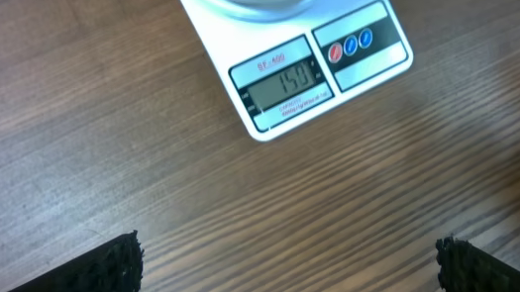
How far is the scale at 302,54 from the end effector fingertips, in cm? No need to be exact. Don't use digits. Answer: Nineteen centimetres.
